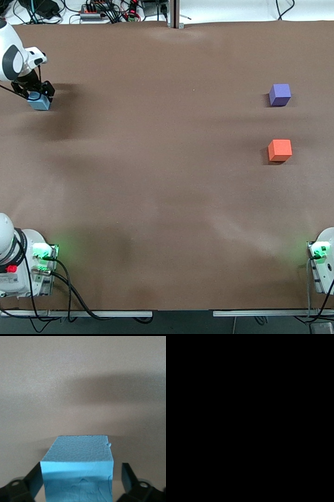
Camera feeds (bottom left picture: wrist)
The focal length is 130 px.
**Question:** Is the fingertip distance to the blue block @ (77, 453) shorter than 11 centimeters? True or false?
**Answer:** true

